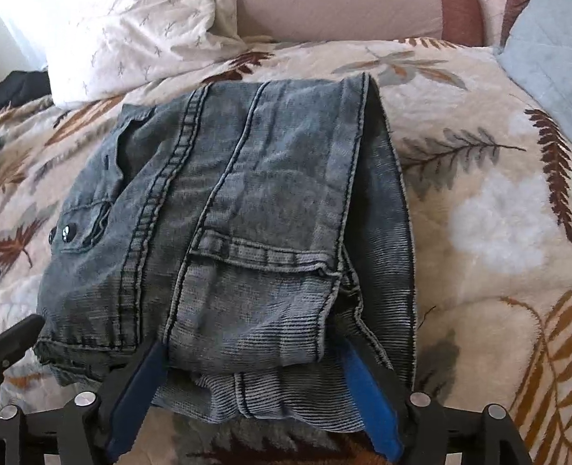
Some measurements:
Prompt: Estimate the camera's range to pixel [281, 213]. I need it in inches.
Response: Somewhere near 5.3 inches.

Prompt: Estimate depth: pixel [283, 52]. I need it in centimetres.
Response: Pixel [283, 52] sits about 36.3 centimetres away.

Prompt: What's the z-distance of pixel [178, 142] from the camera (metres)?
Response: The camera is 0.162 metres from pixel [178, 142].

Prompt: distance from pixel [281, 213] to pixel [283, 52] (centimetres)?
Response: Just about 34.1 centimetres.

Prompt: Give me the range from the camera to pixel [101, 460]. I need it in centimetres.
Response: Pixel [101, 460] sits about 4.2 centimetres away.

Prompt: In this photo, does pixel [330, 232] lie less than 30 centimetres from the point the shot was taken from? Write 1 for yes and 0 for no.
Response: 1

